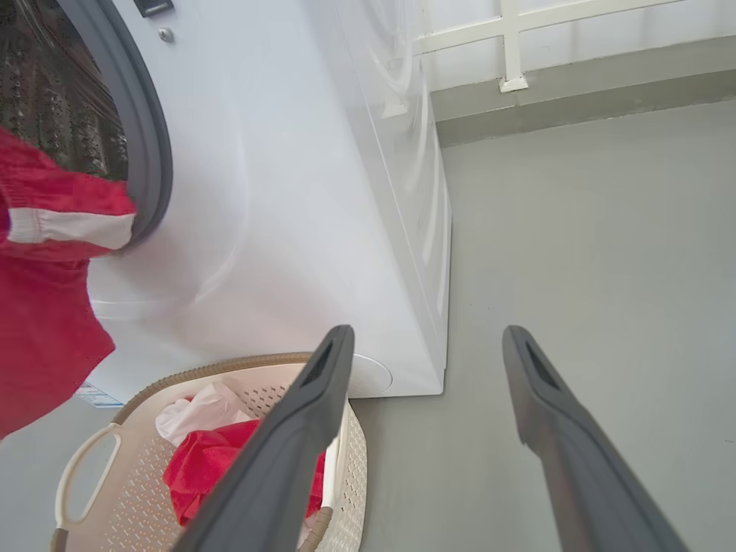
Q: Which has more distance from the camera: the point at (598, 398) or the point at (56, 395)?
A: The point at (598, 398), by depth.
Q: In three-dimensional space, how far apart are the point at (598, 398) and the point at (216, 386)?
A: 0.445 meters or so.
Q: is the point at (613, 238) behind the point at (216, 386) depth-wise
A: Yes
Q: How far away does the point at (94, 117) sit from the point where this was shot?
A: It's roughly 0.623 meters from the lens.
